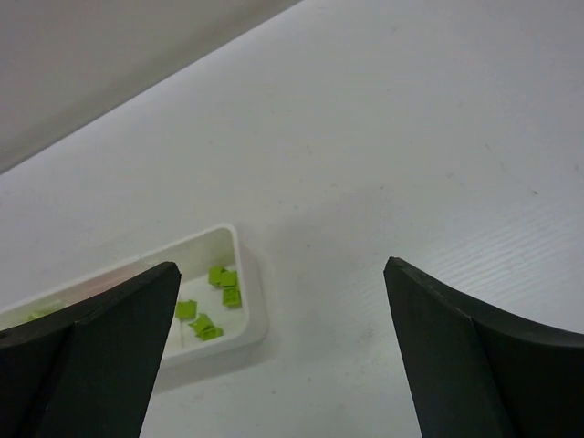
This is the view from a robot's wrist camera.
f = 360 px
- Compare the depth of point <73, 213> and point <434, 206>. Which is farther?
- Point <73, 213> is deeper.
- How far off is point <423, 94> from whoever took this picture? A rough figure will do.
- Around 365 mm.
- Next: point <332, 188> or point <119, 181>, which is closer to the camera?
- I'd say point <332, 188>.
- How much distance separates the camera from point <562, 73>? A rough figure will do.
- 325 mm from the camera.
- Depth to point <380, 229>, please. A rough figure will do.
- Estimated at 323 mm.
